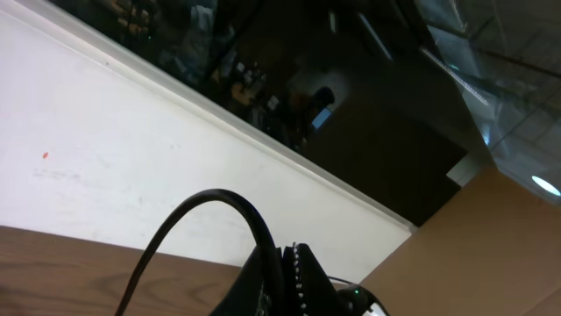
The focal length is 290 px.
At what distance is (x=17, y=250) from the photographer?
19.20 inches

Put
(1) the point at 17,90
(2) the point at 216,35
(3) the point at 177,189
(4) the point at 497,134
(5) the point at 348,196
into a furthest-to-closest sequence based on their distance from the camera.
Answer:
1. (4) the point at 497,134
2. (5) the point at 348,196
3. (3) the point at 177,189
4. (2) the point at 216,35
5. (1) the point at 17,90

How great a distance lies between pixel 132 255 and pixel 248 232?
0.930 feet

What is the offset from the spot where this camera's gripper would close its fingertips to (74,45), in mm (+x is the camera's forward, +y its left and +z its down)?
(301, 293, -193)

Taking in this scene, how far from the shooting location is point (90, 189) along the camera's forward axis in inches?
20.78

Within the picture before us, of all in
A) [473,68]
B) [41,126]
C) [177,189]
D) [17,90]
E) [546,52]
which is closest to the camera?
[17,90]

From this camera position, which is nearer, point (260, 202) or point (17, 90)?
point (17, 90)

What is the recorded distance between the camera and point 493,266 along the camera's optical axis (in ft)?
3.209

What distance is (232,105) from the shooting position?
0.623 metres

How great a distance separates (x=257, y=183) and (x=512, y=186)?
947 millimetres

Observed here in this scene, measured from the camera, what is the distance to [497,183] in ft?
3.442

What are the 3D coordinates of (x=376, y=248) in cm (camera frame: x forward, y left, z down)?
(116.5, -38.5, 37.1)

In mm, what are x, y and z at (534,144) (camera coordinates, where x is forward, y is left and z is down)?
(3167, -2829, -157)

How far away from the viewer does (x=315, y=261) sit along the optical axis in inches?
3.12

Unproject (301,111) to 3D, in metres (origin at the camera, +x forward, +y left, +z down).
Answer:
(0.729, -0.047, -0.121)

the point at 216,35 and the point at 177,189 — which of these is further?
the point at 177,189

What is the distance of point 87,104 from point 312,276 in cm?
50.3

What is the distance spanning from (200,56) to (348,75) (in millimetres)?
381

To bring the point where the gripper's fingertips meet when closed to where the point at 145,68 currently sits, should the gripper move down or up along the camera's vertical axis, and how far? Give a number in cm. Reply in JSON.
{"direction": "up", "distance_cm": 18.2}

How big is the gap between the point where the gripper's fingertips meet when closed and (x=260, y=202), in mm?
643

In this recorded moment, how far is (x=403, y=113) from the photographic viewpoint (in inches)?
35.66

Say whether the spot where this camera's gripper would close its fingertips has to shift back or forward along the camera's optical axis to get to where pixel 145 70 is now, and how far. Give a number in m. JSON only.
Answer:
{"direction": "forward", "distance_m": 0.369}

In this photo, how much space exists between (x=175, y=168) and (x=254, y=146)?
0.552 feet

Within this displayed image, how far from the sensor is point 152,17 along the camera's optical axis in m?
0.473

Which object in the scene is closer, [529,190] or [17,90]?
[17,90]

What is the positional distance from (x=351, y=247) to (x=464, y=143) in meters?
0.614

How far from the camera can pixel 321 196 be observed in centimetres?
81.5
